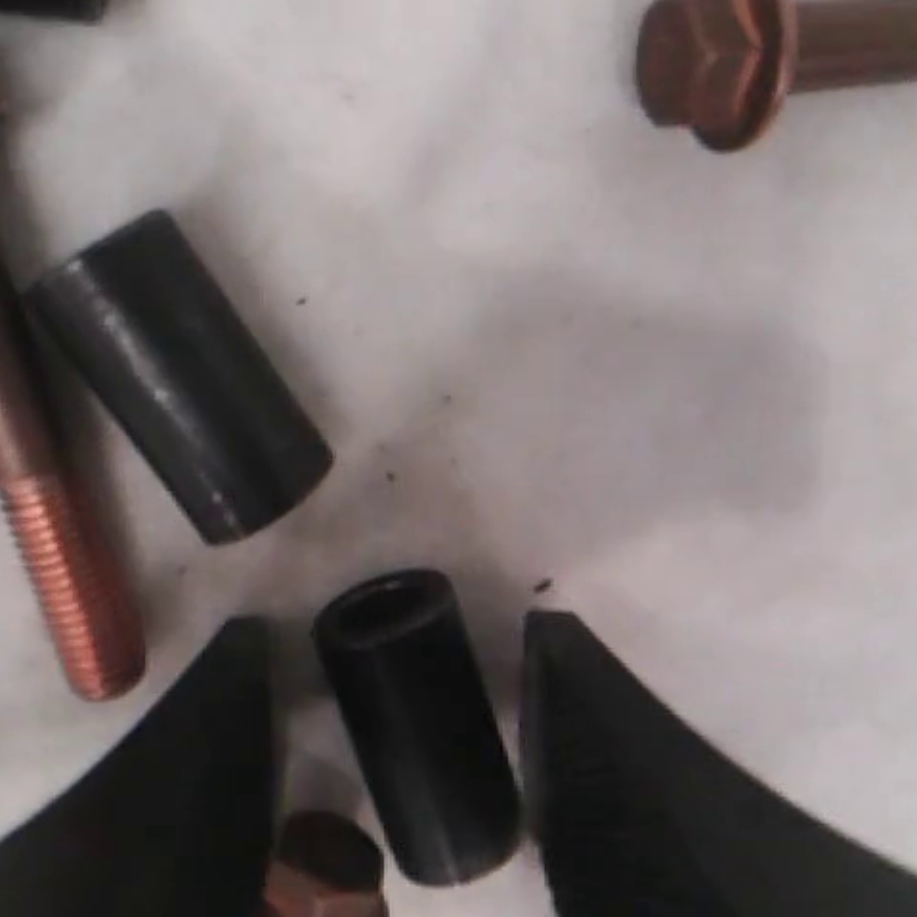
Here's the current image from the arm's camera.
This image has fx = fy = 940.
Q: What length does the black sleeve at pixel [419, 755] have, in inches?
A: About 1.5 in
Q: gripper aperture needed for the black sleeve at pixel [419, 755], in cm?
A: About 1.8 cm
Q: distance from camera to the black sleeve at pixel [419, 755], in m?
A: About 0.113 m
